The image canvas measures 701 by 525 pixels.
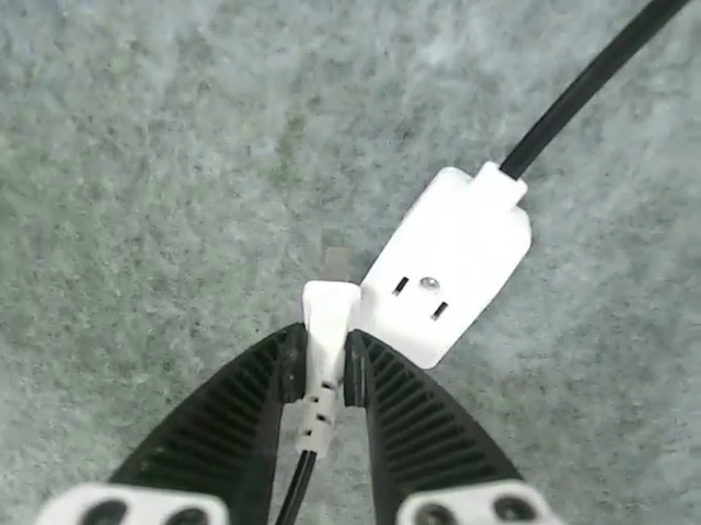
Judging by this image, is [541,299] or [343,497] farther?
[343,497]

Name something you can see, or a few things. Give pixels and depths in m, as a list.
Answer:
- white outlet socket [448,279]: 0.139 m
- white two-prong plug [326,323]: 0.131 m

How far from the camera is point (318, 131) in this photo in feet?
0.452

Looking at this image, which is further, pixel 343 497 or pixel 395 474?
pixel 343 497

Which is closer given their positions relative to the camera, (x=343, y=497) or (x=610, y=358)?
(x=610, y=358)

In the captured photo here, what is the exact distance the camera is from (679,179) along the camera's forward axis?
129mm

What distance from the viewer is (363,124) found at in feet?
0.443

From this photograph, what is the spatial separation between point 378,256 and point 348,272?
1.1 cm

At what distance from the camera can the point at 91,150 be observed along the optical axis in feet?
0.492

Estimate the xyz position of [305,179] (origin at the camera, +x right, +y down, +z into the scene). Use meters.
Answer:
(-0.017, -0.024, 0.144)

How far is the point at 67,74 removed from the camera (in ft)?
0.465

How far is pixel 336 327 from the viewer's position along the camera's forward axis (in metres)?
0.131

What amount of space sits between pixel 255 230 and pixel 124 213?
43 mm

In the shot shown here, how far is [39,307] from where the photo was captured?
17.7cm

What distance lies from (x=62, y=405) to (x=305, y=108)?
15.3 cm

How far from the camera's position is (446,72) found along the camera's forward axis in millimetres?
127

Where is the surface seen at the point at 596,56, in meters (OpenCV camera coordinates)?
(0.057, -0.050, 0.121)

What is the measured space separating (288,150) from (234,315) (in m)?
0.060
